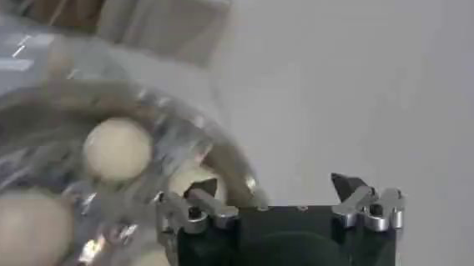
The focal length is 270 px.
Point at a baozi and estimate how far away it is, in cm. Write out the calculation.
Position in the image: (118, 148)
Opposite edges: (94, 173), (141, 127)
Size in pixels = √((141 − 94)² + (173 − 127)²) = 66 px
True size ≈ 6.9 cm
Depth = focal length × true size ÷ size in pixels = 270 × 6.9 ÷ 66 = 28.2 cm
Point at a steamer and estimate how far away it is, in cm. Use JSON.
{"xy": [44, 101], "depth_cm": 26.5}
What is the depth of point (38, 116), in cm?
27.2
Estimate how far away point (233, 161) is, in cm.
35.9
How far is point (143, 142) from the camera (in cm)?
31.1
